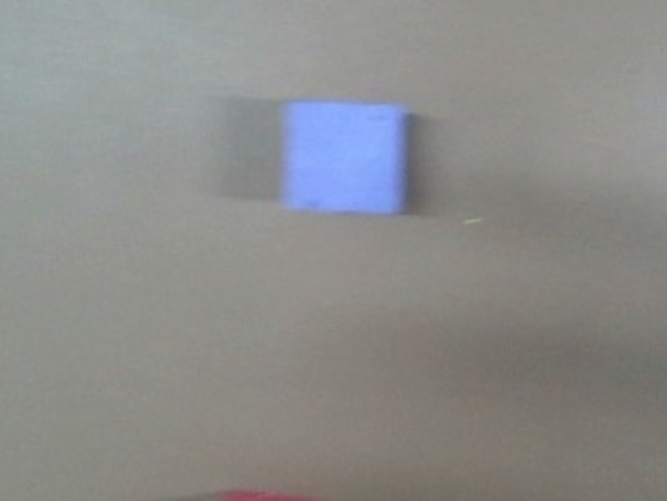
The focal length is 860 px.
<question>Say the depth of the surface at (40, 373). Tell me briefly.</question>
<answer>About 55.2 centimeters.</answer>
<question>does the surface at (337, 244) exceed 40 centimeters in distance from the camera
Reply YES or NO.</question>
<answer>YES</answer>
<question>What is the distance between the camera and the surface at (594, 260)? Answer in a sentence.</question>
<answer>That's 53.8 centimeters.</answer>
<question>Depth reading at the surface at (475, 433)? Answer in a sentence.</question>
<answer>I'd estimate 55.5 centimeters.</answer>
<question>From the camera, how far is the surface at (617, 468)? Tell me briefly.</question>
<answer>Maybe 55.8 centimeters.</answer>
